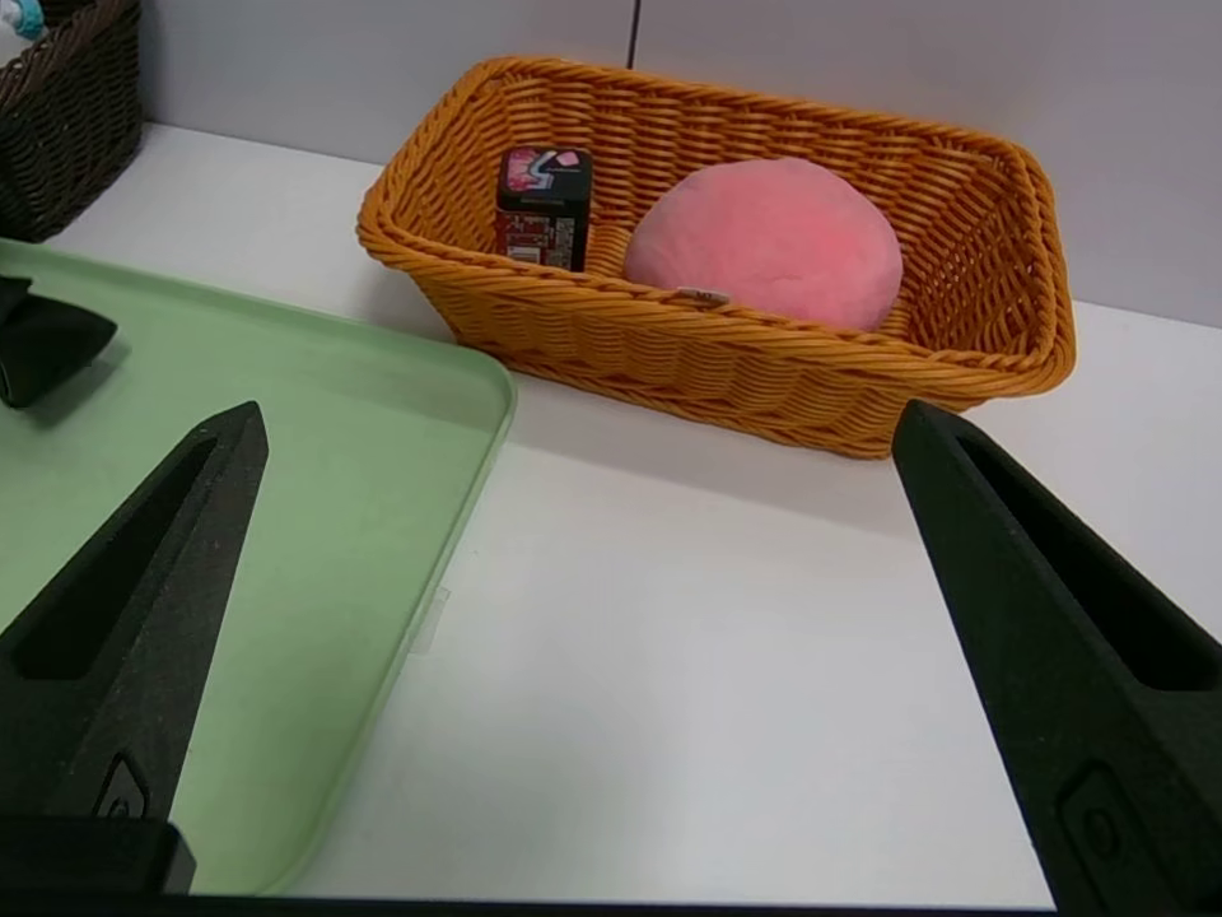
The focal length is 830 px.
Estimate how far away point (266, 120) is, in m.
0.548
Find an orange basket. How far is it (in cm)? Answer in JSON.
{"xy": [801, 383], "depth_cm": 34.0}
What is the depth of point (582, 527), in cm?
35.7
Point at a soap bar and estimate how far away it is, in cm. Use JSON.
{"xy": [546, 173], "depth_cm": 36.2}
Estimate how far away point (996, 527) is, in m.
0.098
